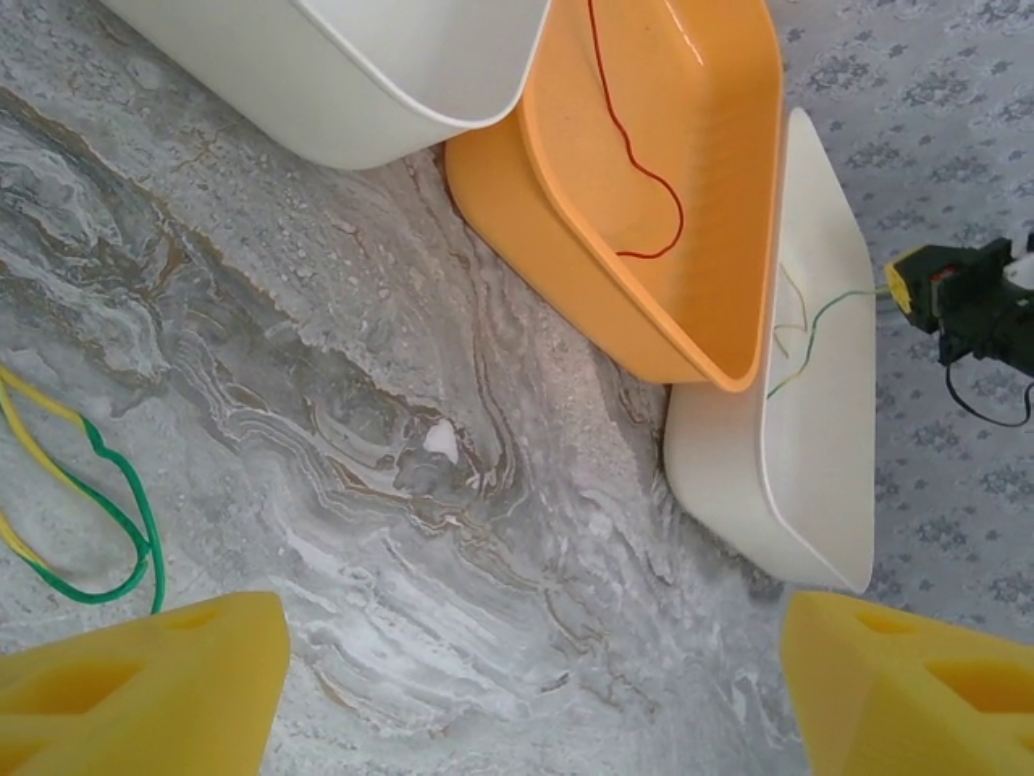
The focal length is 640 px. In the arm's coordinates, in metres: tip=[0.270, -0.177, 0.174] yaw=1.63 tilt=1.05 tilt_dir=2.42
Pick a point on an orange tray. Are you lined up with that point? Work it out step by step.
Orange tray: pixel (543, 181)
Going straight down, the gripper lands at: (151, 578)
Offset right in the image: about 0.108 m
Offset up in the image: about 0.153 m
Image right, in the arm's axes = (cos(yaw), sin(yaw)) = (cos(1.63), sin(1.63)) = (-0.059, 0.998)
Image up, in the arm's axes = (-sin(yaw), cos(yaw)) = (-0.998, -0.059)
Move = offset right * image right + offset up * image up = 0.108 * (-0.059, 0.998) + 0.153 * (-0.998, -0.059) = (-0.159, 0.099) m
Target = tip + move = (0.270, -0.177) + (-0.159, 0.099) = (0.111, -0.078) m
Length of the move = sqrt((-0.159)^2 + 0.099^2) = 0.187 m
Lined up (within 0.02 m)? 0.187 >= 0.02, so no
